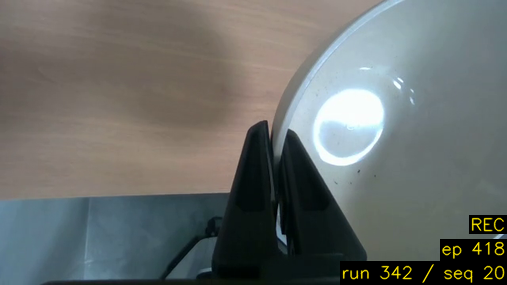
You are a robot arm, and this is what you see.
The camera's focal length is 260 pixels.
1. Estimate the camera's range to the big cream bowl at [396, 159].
16.8 centimetres.
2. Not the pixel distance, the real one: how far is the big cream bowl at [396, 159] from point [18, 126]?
29.1 centimetres.
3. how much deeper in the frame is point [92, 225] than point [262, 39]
56.2 centimetres.
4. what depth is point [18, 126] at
21.0 centimetres.
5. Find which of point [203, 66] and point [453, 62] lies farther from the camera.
Point [203, 66].
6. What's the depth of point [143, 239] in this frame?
95.4 centimetres.
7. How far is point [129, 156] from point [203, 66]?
12.4 centimetres.
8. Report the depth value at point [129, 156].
23.8 centimetres.
